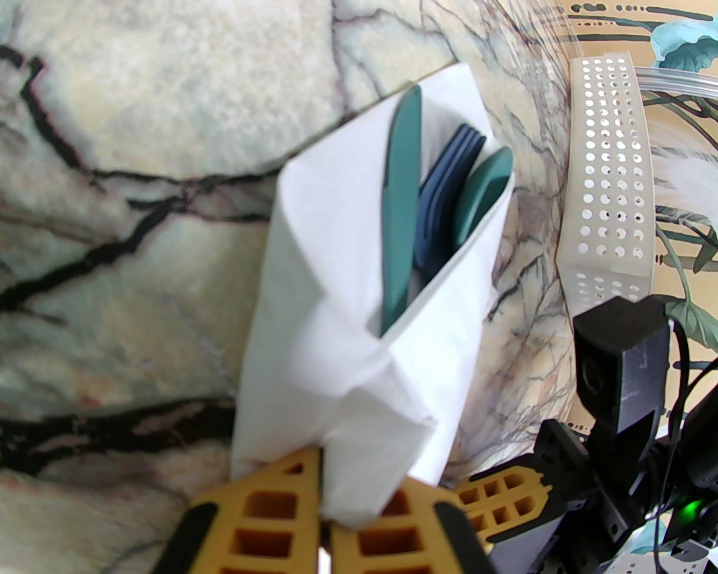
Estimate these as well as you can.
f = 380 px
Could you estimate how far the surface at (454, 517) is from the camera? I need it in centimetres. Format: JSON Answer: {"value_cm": 5.4}
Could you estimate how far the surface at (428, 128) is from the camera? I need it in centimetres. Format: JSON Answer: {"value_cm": 10.7}
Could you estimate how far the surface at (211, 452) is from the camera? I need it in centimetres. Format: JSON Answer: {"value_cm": 7.4}
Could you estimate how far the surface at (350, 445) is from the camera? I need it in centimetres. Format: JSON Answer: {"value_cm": 7.2}
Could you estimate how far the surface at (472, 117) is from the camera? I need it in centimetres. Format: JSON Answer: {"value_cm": 12.7}
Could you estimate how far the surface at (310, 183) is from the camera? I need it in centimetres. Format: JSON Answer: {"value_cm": 8.0}
